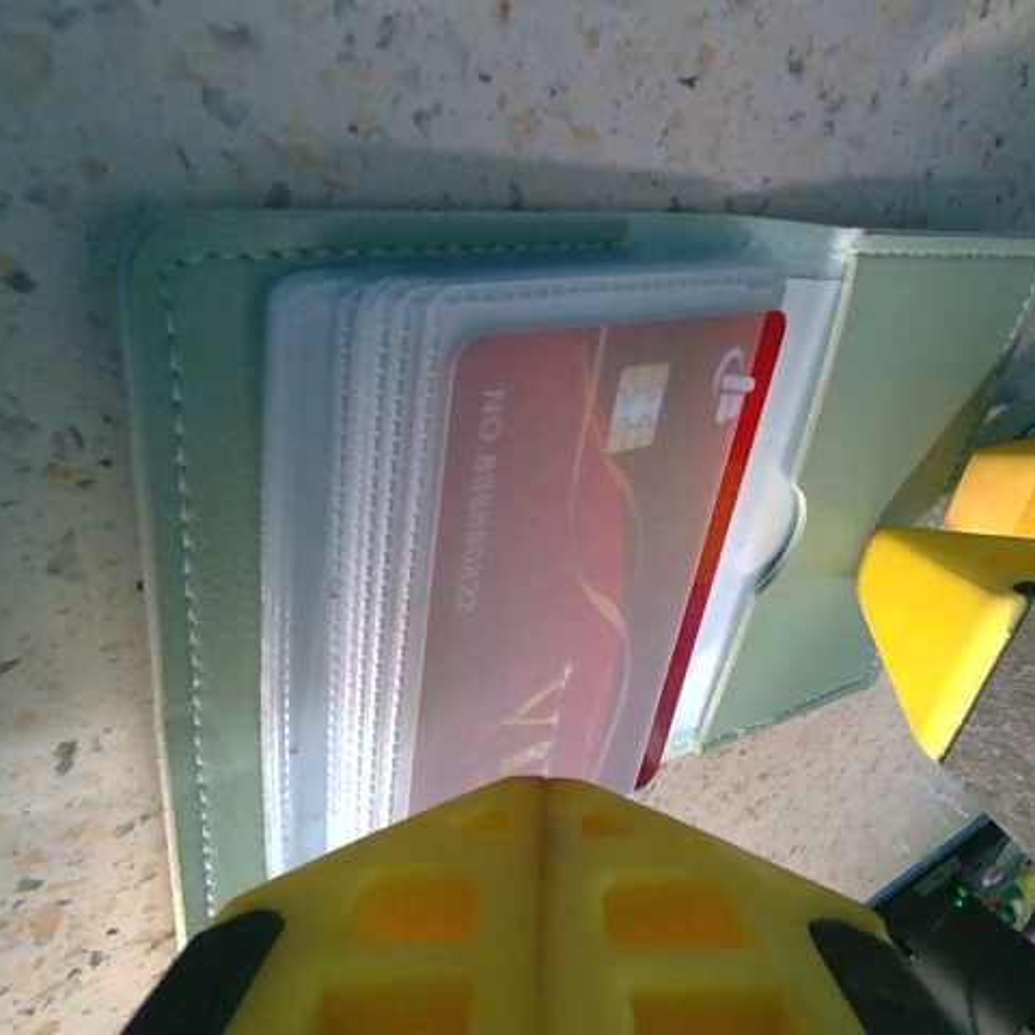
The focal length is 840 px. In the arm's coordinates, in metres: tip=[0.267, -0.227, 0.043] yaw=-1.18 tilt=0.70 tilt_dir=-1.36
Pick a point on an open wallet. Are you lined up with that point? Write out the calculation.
Open wallet: pixel (212, 540)
Spot straight below the gripper: (434, 712)
Offset right in the picture ≈ -0.019 m
Offset up in the picture ≈ 0.030 m
Picture right, in the arm's axes = (cos(yaw), sin(yaw)) = (cos(-1.18), sin(-1.18)) = (0.381, -0.925)
Picture up, in the arm's axes = (-sin(yaw), cos(yaw)) = (0.925, 0.381)
Move = offset right × picture right + offset up × picture up = -0.019 × (0.381, -0.925) + 0.030 × (0.925, 0.381) = (0.021, 0.029) m
Target = tip + move = (0.267, -0.227) + (0.021, 0.029) = (0.288, -0.198) m
Length of the move = √(0.021² + 0.029²) = 0.036 m
Lined up (within 0.02 m)? 0.036 ≥ 0.02, so no
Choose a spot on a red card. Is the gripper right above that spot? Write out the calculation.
Red card: pixel (574, 540)
Spot straight below the gripper: (434, 712)
Offset right in the picture ≈ 0.022 m
Offset up in the picture ≈ 0.018 m
Picture right, in the arm's axes = (cos(yaw), sin(yaw)) = (cos(-1.18), sin(-1.18)) = (0.381, -0.925)
Picture up, in the arm's axes = (-sin(yaw), cos(yaw)) = (0.925, 0.381)
Move = offset right × picture right + offset up × picture up = 0.022 × (0.381, -0.925) + 0.018 × (0.925, 0.381) = (0.025, -0.013) m
Target = tip + move = (0.267, -0.227) + (0.025, -0.013) = (0.292, -0.240) m
Length of the move = √(0.025² + (-0.013)²) = 0.028 m
Lined up (within 0.02 m)? 0.028 ≥ 0.02, so no
